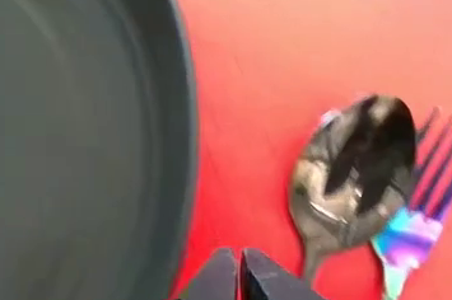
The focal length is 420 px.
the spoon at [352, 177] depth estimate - 0.138 m
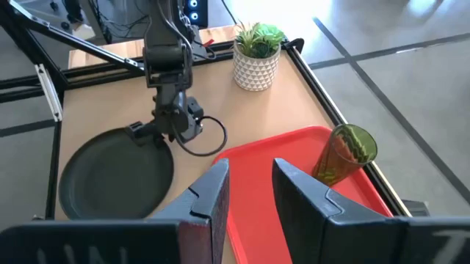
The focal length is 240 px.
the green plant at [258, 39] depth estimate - 0.633 m
